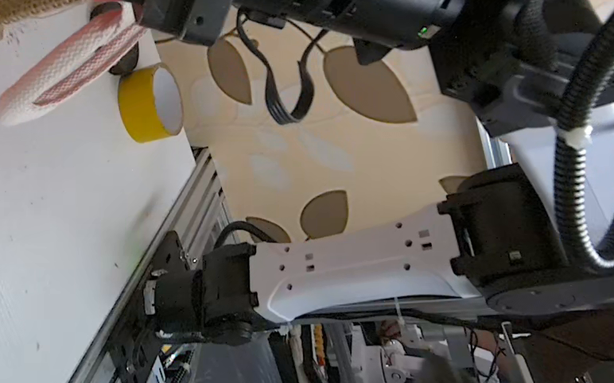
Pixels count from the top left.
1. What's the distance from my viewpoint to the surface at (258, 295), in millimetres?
553 mm
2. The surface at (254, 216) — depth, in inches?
36.9 in
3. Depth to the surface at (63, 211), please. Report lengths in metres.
0.486 m
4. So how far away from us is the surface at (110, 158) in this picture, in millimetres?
581 mm
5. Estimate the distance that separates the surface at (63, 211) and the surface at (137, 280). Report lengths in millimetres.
148 mm
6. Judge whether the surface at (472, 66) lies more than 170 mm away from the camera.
yes
